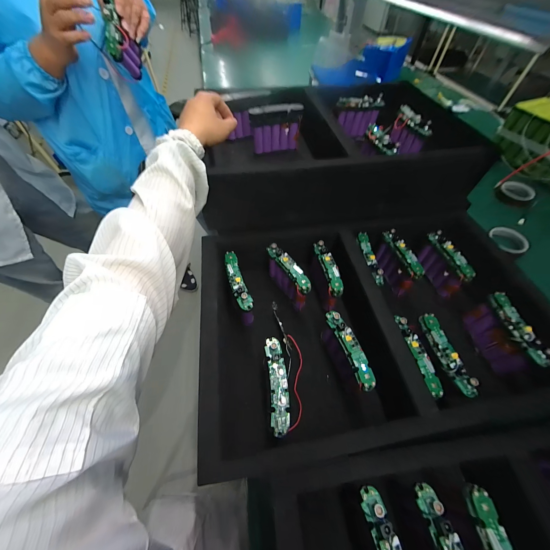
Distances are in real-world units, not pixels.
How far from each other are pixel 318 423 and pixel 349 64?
1217 mm

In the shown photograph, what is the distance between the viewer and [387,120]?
1.970 feet

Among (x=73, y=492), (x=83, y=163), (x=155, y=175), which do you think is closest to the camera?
(x=73, y=492)

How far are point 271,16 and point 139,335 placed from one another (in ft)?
7.603

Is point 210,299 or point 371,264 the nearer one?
point 210,299

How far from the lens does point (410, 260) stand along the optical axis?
43.0 centimetres

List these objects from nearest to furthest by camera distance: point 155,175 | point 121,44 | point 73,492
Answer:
point 73,492 < point 155,175 < point 121,44

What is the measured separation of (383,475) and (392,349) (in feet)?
0.564

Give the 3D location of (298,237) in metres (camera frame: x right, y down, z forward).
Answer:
(0.048, -0.078, 0.486)

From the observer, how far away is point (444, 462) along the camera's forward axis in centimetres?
29.1

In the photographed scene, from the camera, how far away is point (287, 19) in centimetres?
161.7

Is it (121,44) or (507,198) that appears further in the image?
(507,198)

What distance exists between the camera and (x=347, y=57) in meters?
0.907

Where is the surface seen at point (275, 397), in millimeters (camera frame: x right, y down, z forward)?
(1, 160, 304)

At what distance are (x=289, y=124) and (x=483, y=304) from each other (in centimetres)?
52.9

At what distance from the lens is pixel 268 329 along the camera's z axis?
1.448 ft

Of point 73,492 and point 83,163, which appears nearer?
point 73,492

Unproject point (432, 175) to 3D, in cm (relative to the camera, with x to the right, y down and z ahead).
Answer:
(29.4, -18.6, 43.5)

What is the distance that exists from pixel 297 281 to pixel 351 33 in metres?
1.094

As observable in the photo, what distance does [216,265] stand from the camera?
39.7cm

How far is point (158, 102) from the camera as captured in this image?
712mm

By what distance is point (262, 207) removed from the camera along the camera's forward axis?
0.453 meters

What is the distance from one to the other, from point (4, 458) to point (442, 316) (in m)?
0.595
